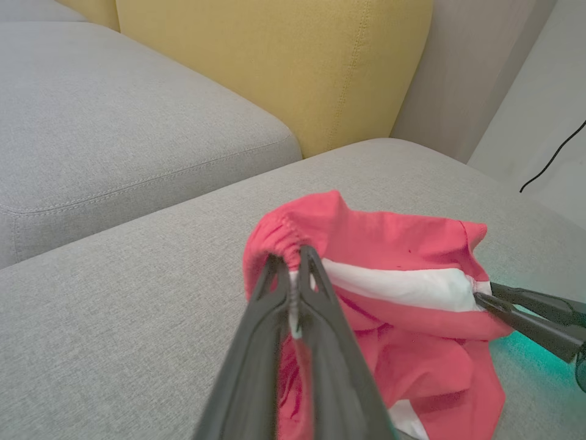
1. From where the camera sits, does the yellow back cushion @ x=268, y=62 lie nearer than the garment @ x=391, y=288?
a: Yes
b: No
b: No
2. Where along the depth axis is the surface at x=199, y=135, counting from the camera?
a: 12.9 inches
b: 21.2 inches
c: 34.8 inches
b: 21.2 inches
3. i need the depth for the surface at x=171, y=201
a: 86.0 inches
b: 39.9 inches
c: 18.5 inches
c: 18.5 inches
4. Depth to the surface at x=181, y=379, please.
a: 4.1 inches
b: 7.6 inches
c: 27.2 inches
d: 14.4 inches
b: 7.6 inches
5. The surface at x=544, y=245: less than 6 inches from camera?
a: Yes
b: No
b: No
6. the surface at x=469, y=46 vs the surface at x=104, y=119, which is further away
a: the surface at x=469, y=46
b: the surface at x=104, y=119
a: the surface at x=469, y=46
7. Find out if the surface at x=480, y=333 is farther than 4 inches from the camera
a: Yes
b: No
a: Yes
